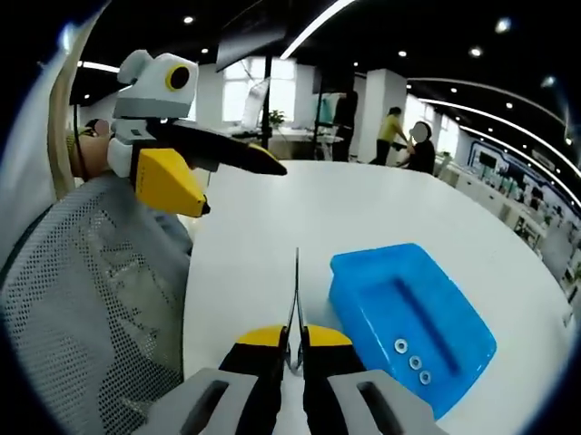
I'm trying to tell which is farther from the camera, the spot at (286, 270) or the container seen at (436, 300).
Answer: The spot at (286, 270).
As seen in the photo, which lies farther from the camera: the spot at (235, 89) or the spot at (248, 250)?
Answer: The spot at (235, 89).
depth from camera for the spot at (209, 119)
Measure in metres.
Answer: 3.305 metres.
From this vantage point, how far off is the spot at (449, 228)? Measure in metres.
Answer: 0.356 metres.
what depth is the spot at (265, 124) at
Measure in metres.
Answer: 0.825 metres.
